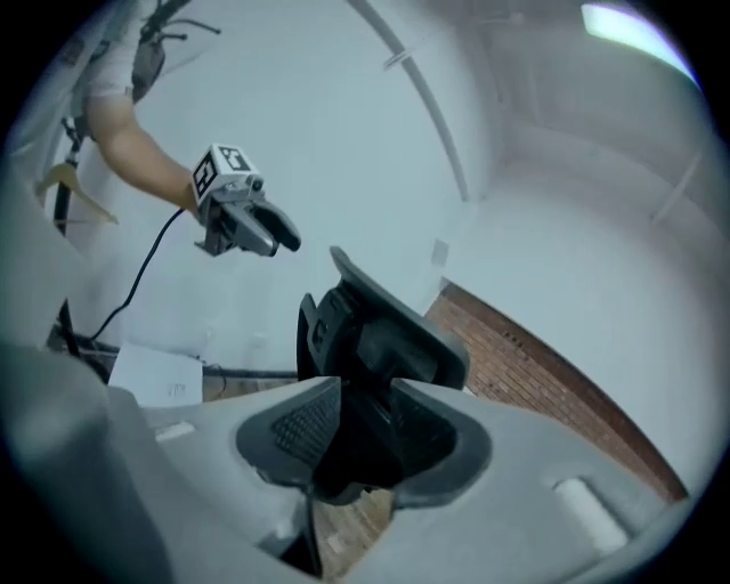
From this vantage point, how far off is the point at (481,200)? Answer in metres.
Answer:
The depth is 1.544 m.
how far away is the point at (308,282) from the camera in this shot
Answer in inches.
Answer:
Around 39.8 in.
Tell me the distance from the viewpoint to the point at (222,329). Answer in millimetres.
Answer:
805 mm or so.
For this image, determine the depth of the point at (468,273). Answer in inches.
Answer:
It's about 58.9 in away.
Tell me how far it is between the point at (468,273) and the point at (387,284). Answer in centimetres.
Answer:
Somewhere around 80.1 cm.
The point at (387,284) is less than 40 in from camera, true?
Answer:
Nope
